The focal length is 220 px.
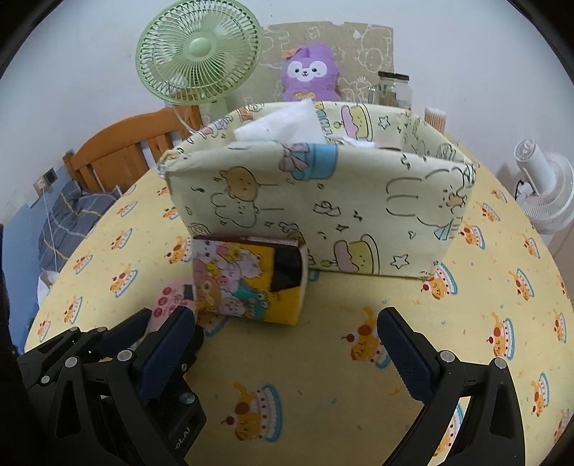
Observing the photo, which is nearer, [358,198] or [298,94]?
[358,198]

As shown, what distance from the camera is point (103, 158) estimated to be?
26.57 inches

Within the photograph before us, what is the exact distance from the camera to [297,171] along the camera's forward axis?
4.23 inches

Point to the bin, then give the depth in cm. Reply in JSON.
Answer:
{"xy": [323, 201], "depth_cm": 11.9}

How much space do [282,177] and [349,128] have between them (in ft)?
0.496

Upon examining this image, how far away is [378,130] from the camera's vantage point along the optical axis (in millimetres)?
201

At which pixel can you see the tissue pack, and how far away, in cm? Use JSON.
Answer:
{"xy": [248, 281], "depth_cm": 13.0}

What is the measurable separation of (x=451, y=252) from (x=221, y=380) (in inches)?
8.47

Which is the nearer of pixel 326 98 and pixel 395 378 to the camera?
pixel 395 378

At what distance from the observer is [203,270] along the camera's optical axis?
136 mm

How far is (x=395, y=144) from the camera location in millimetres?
205

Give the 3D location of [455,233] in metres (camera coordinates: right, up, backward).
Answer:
(0.108, 0.008, -0.110)

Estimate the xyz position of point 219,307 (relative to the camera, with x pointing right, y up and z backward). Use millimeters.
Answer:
(-43, -40, -135)

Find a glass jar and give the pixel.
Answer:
(393, 90)

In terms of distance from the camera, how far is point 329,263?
0.155 meters

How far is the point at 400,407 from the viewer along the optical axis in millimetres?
91

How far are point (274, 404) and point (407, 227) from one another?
0.130 meters

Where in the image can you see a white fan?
(545, 186)

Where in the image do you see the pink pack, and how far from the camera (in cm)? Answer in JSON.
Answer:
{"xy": [169, 298], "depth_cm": 16.6}

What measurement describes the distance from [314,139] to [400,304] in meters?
0.172

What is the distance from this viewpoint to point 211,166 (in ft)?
0.368

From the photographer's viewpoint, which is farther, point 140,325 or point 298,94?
point 298,94
